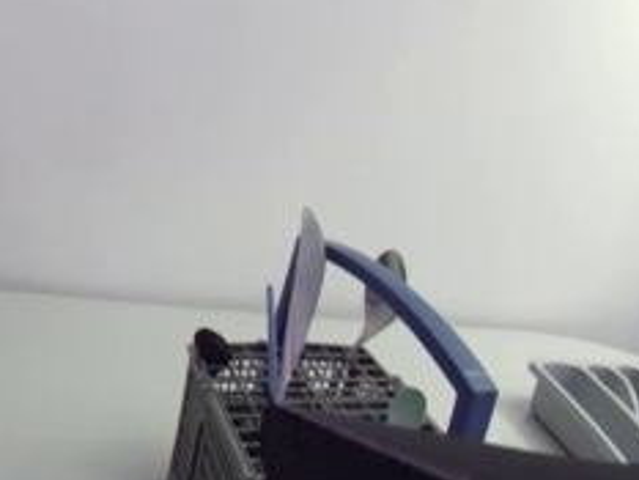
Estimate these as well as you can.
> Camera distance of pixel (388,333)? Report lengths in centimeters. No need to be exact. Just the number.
87
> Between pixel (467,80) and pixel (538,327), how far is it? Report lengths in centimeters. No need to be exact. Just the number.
45
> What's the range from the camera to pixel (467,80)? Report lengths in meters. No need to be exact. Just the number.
0.85
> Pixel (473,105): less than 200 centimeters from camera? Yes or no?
yes
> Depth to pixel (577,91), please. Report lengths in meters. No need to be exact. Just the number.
0.92
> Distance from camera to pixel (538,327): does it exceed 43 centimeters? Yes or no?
yes
